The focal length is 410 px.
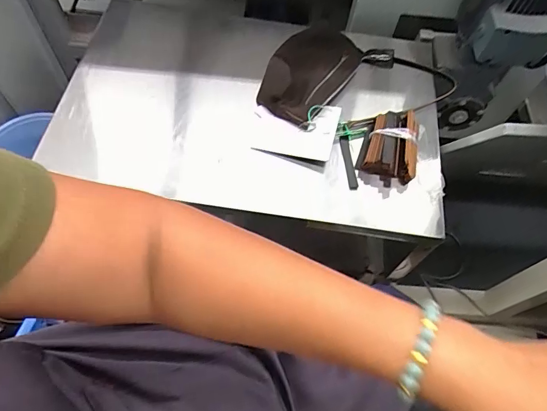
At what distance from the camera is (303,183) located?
2.355 ft

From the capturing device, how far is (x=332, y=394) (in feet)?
1.33

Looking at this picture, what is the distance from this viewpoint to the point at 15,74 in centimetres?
119.3

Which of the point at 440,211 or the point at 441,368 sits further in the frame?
the point at 440,211

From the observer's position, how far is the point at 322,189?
2.321ft

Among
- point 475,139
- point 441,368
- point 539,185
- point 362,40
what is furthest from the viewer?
point 539,185

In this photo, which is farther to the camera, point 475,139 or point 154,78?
point 154,78

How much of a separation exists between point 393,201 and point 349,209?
80 millimetres

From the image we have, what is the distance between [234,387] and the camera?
371mm

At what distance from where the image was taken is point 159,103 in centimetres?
77.3

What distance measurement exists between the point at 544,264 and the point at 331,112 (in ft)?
1.62

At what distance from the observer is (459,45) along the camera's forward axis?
83.5 cm

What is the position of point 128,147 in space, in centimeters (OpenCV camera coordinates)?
(-29.6, -11.7, 84.3)

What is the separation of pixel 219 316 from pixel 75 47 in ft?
3.61

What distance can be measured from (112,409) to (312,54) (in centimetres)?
69.1

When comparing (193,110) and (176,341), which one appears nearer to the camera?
(176,341)

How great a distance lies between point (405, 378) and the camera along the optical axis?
8.61 inches

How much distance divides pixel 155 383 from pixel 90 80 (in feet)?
1.93

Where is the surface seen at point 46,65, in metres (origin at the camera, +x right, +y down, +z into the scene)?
(-0.637, -0.391, 1.156)

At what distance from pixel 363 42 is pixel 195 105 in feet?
1.32

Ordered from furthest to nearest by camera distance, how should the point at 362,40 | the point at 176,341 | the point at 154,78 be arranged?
the point at 362,40
the point at 154,78
the point at 176,341

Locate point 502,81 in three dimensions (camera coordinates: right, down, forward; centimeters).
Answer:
(59.4, -32.1, 106.8)

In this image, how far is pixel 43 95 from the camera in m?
1.24
